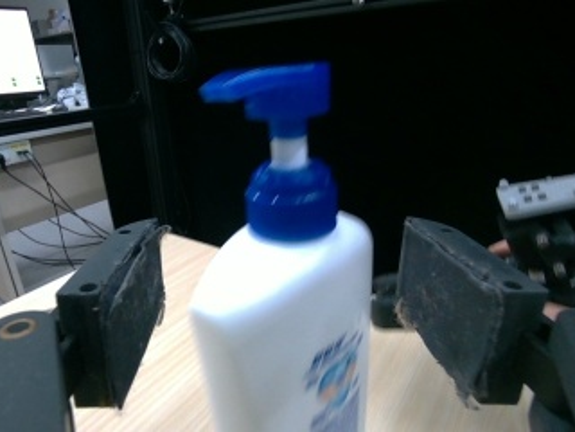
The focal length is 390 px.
Depth difference? pixel x=256, y=301 vs. pixel x=419, y=308.
A. 4cm
B. 7cm
C. 14cm
D. 28cm
=> A. 4cm
what is distance of the pump bottle at x=284, y=297 to the camera
A. 7cm
B. 14cm
=> B. 14cm
Give an estimate of the distance between the pump bottle at x=284, y=297 and pixel x=94, y=44.
A. 95cm
B. 136cm
=> B. 136cm
What's the range from the camera to pixel x=270, y=209?
A. 14cm
B. 4cm
C. 8cm
=> A. 14cm
What's the straight distance from pixel x=270, y=209 over to pixel x=266, y=333?
A. 9cm
B. 1cm
C. 2cm
D. 4cm
=> D. 4cm
Is pixel x=266, y=333 or is pixel x=94, y=44 the farther one from the camera?
A. pixel x=266, y=333
B. pixel x=94, y=44
=> B. pixel x=94, y=44
